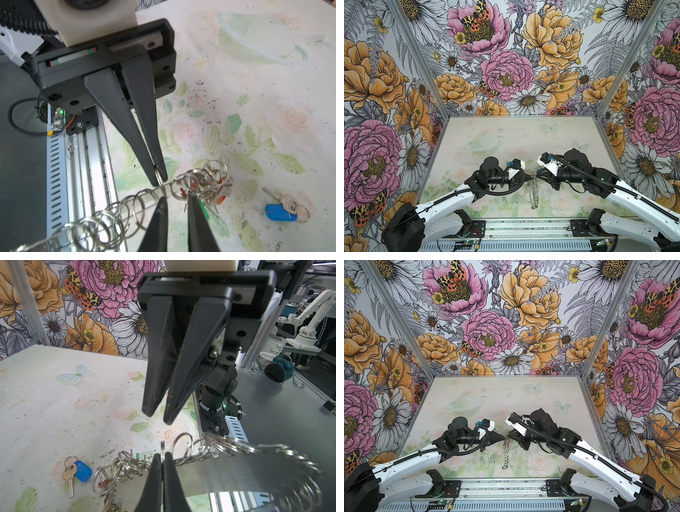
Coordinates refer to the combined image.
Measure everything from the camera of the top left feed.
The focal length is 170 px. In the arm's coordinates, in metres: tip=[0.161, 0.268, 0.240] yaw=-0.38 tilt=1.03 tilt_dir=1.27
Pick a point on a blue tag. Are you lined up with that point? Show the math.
Blue tag: at (280, 212)
Where the gripper would land, going straight down: (192, 217)
Gap right in the image ≈ 0.140 m
Gap up in the image ≈ 0.005 m
Image right, in the arm's axes = (cos(yaw), sin(yaw)) = (cos(-0.38), sin(-0.38)) = (0.929, -0.371)
Image up, in the arm's axes = (-sin(yaw), cos(yaw)) = (0.371, 0.929)
Move = gap right × image right + gap up × image up = 0.140 × (0.929, -0.371) + 0.005 × (0.371, 0.929) = (0.132, -0.047) m
Target = tip + move = (0.161, 0.268) + (0.132, -0.047) = (0.293, 0.221) m
Length of the move = √(0.132² + (-0.047)²) = 0.140 m
Lined up (within 0.02 m)? 0.140 ≥ 0.02, so no
